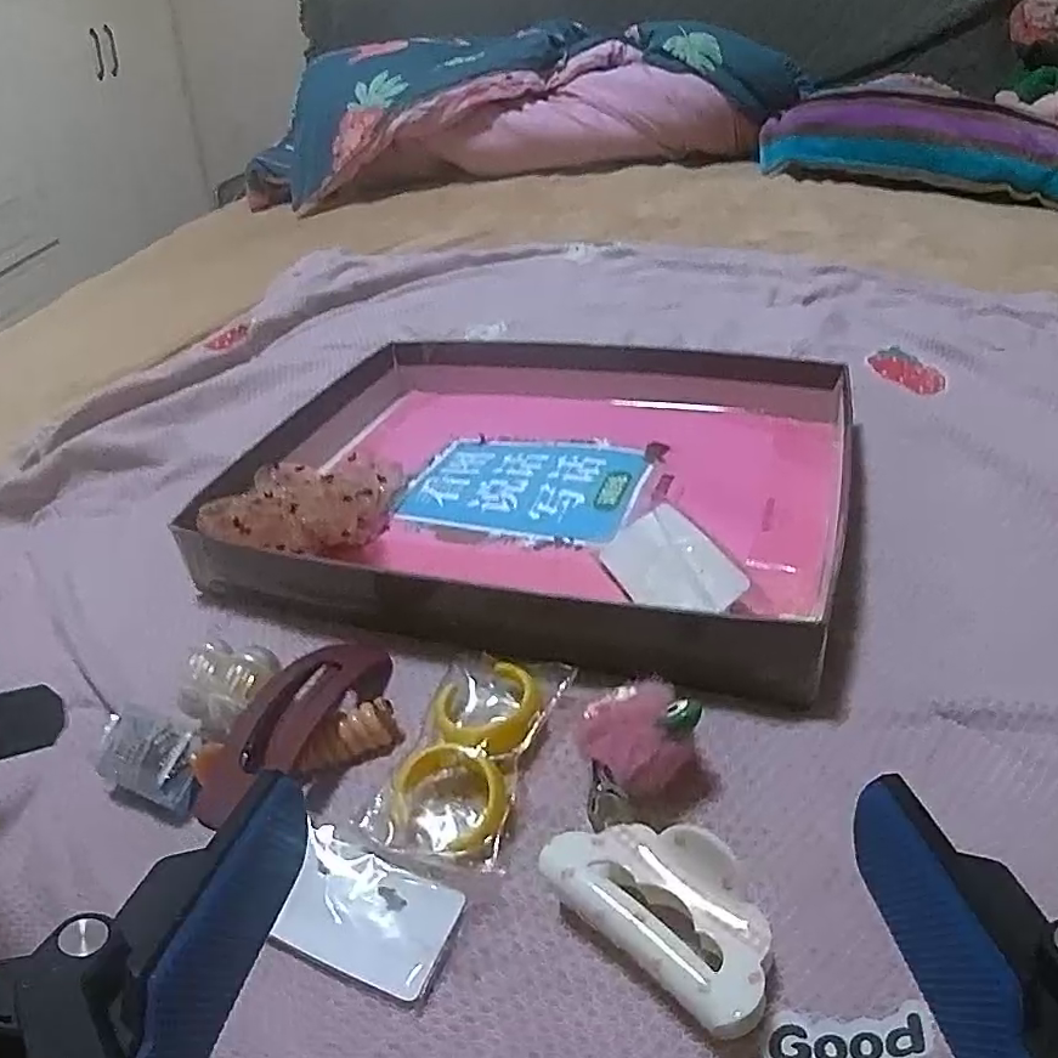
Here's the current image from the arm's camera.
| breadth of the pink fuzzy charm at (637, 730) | 1.3 inches |
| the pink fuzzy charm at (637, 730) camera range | 8.8 inches |
